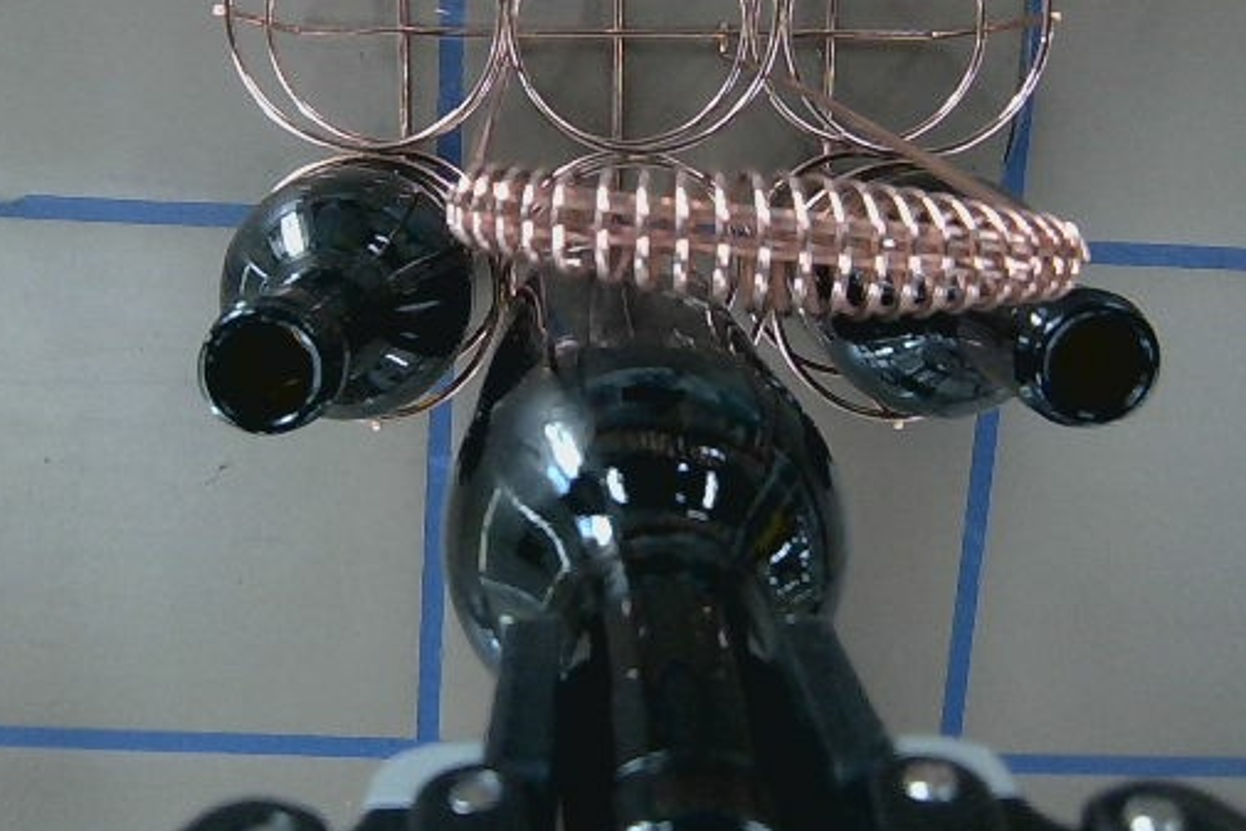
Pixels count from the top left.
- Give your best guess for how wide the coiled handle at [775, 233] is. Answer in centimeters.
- Close to 1.9 centimeters.
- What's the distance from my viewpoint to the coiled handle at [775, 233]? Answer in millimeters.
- It's about 155 millimeters away.
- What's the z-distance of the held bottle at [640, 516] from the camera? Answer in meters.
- The held bottle at [640, 516] sits about 0.174 meters away.
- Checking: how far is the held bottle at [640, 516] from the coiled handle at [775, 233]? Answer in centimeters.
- Estimated: 5.0 centimeters.
